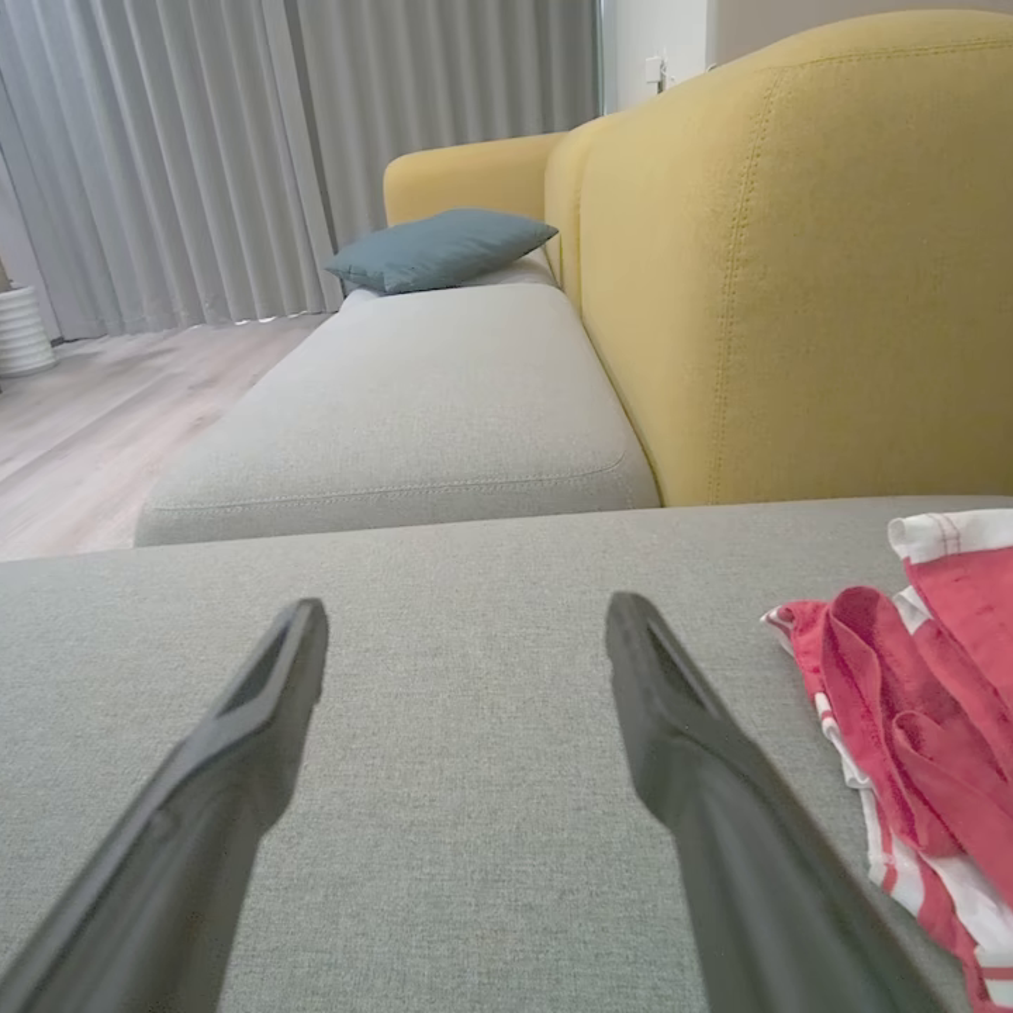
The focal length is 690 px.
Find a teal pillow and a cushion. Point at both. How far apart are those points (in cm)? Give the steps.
Teal pillow: at (439, 251), depth ≈ 166.6 cm
Cushion: at (434, 417), depth ≈ 76.8 cm
Difference across the image ≈ 59.1 cm
Depth difference = 166.6 - 76.8 = 89.8 cm
Straight-line distance = √(difference across the image² + depth difference²) = √(59.1² + 89.8²) = 107.5 cm
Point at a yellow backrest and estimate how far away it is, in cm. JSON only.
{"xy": [846, 201], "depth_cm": 48.7}
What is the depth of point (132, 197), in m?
3.54
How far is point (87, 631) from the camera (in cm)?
42.8
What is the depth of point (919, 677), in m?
0.26
